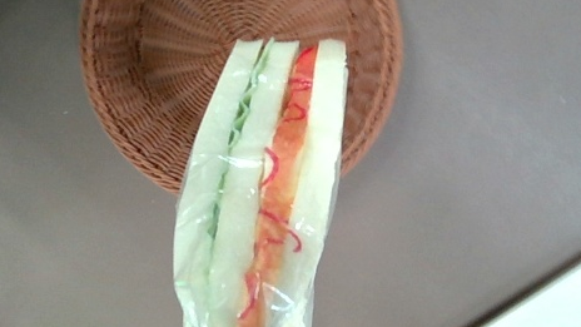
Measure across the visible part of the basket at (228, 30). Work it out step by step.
Actual size ≈ 28.4 cm
Edge pixels: (81, 47), (396, 12)
Size in the image = √((396 − 81)² + (47 − 12)²) = 317 px
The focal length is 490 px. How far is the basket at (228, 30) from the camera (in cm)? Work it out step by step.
Distance from the camera = focal length × actual size ÷ size in the image = 490 × 28.4 ÷ 317 = 43.9 cm
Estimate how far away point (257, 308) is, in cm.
12.8
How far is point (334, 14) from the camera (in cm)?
44.5
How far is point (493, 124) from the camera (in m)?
0.465
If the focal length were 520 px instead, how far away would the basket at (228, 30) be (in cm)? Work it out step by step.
Distance from the camera = focal length × actual size ÷ size in the image = 520 × 28.4 ÷ 317 = 46.6 cm
